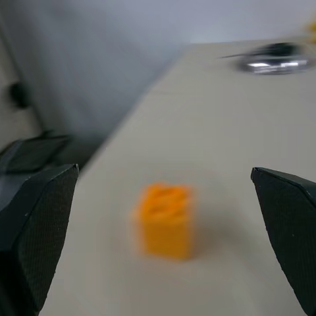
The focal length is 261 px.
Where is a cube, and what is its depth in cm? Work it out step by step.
Pixel: (164, 220)
Edges: (164, 183), (164, 257)
Size in pixels = 257 - 183 = 74 px
Actual size ~ 4.8 cm
Distance = focal length * actual size / size in pixels = 261 * 4.8 / 74 = 16.9 cm
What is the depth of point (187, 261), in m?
0.16
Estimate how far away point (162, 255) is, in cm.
16.5
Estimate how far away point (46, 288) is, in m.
0.07
